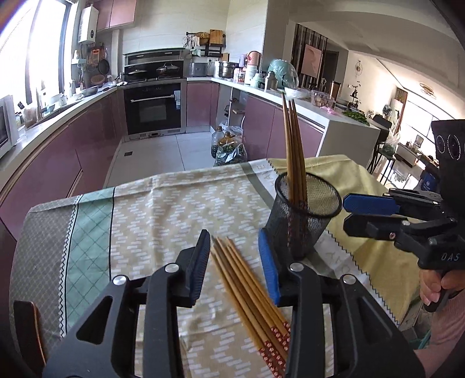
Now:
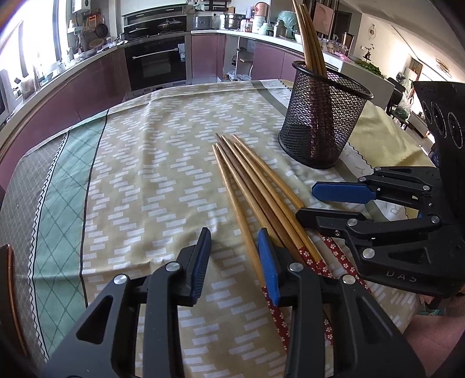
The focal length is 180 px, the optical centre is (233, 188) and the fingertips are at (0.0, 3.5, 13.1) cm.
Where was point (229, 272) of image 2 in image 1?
[224, 342]
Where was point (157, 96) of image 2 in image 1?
[158, 184]
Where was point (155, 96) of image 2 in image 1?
[156, 183]
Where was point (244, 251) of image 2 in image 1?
[234, 328]
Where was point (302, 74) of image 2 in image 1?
[280, 203]
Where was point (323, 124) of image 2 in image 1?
[298, 229]
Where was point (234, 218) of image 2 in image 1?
[227, 308]
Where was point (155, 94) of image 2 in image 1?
[156, 181]
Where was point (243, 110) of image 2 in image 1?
[234, 205]
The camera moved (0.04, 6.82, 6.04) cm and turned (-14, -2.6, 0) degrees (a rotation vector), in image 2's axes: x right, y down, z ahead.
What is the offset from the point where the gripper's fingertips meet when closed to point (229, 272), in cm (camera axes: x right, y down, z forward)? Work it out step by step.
In image 1: (224, 342)
Lens distortion: too large to triangulate
Estimated depth ≈ 11.3 cm
Right of the camera ≈ -0.3 cm
Down from the camera ≈ 5.8 cm
Offset = (right, down, depth) - fingertips = (-0.3, 5.8, 11.3) - (0.0, 3.5, 13.1) = (-0.3, 2.3, -1.8) cm
Would closing now pinch that exact spot? maybe
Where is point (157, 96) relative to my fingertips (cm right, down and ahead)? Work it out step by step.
In image 1: (158, 184)
Lens distortion: too large to triangulate
Estimated depth ≈ 25.3 cm
Right of the camera ≈ -12.7 cm
Down from the camera ≈ -15.4 cm
Offset = (right, down, depth) - fingertips = (-12.7, -15.4, 25.3) - (0.0, 3.5, 13.1) = (-12.7, -18.9, 12.2) cm
Would closing now pinch that exact spot? no
